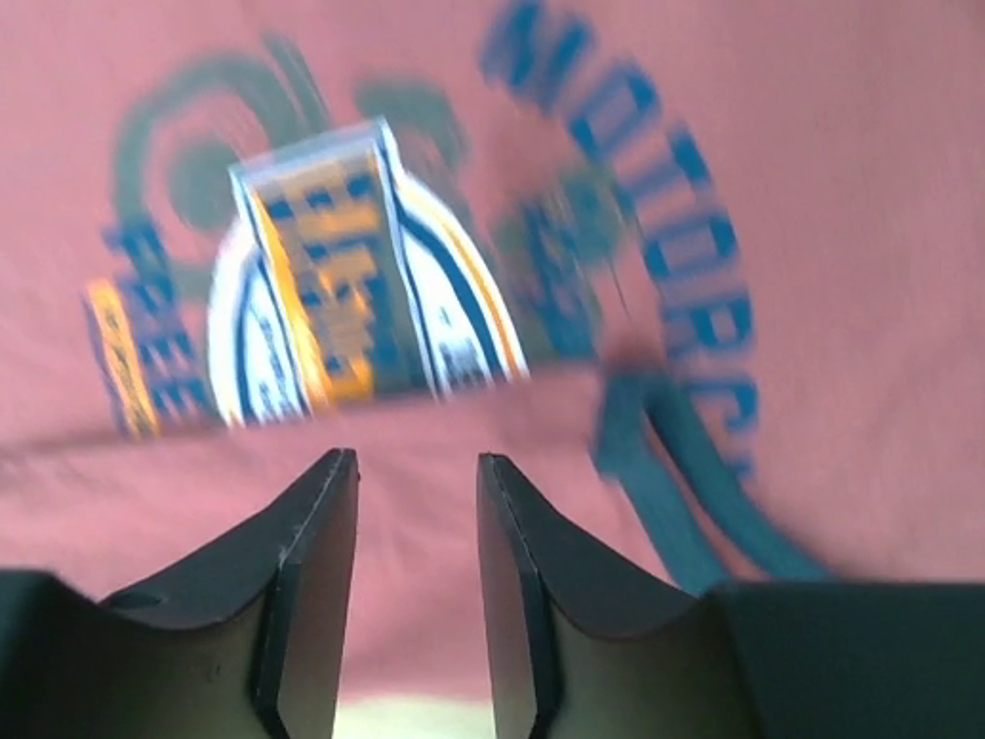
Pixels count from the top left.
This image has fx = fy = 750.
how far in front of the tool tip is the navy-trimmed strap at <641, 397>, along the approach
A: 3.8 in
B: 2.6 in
B: 2.6 in
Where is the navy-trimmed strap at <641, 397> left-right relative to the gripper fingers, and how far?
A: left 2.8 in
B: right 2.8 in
B: right 2.8 in
